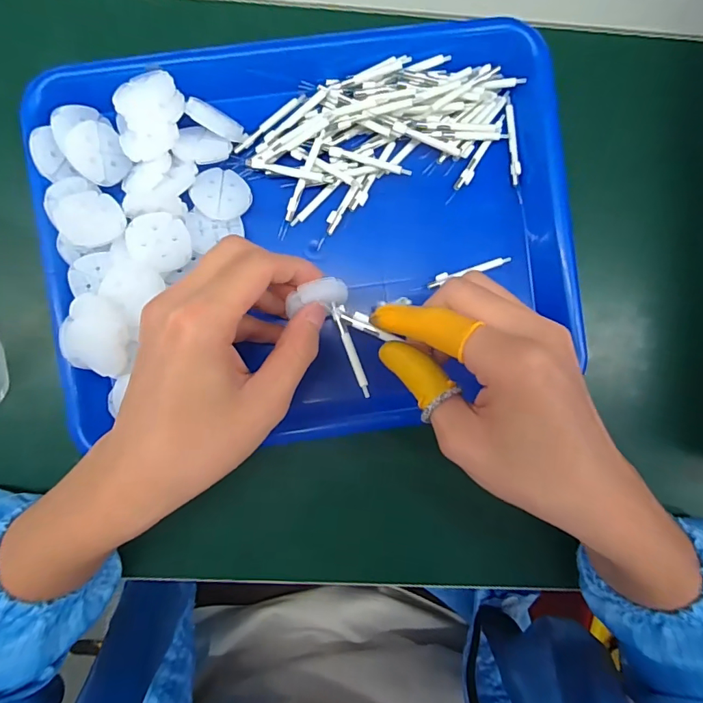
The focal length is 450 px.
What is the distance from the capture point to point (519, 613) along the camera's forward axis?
0.41 metres

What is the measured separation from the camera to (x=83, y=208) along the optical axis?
259mm

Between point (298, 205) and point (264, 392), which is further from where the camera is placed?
point (298, 205)

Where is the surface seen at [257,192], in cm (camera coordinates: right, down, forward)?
(-6.1, -10.4, 29.1)

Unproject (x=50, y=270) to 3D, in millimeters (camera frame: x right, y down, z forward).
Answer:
(-180, -48, 267)

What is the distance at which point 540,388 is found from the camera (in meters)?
0.18

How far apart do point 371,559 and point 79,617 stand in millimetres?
189

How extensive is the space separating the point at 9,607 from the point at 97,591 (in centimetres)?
5.1

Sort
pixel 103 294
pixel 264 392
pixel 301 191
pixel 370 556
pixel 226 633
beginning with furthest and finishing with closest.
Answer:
1. pixel 226 633
2. pixel 370 556
3. pixel 301 191
4. pixel 103 294
5. pixel 264 392

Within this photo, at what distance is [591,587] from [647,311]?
0.23m

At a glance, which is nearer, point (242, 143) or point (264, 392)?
point (264, 392)

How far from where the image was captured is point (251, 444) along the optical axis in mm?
227

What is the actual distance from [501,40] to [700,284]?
9.19 inches

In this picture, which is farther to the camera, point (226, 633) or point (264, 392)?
point (226, 633)

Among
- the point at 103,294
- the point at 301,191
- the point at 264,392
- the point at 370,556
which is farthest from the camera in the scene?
the point at 370,556

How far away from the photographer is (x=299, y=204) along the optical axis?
29.5cm

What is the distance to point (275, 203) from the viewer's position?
29.3cm

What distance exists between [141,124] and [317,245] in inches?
4.90

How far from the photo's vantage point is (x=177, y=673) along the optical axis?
0.936 ft

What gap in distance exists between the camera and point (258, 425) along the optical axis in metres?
0.23

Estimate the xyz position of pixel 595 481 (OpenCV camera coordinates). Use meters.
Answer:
(0.110, 0.058, 0.201)

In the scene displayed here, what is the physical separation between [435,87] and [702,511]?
85.9 cm

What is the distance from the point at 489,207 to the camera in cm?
30.3
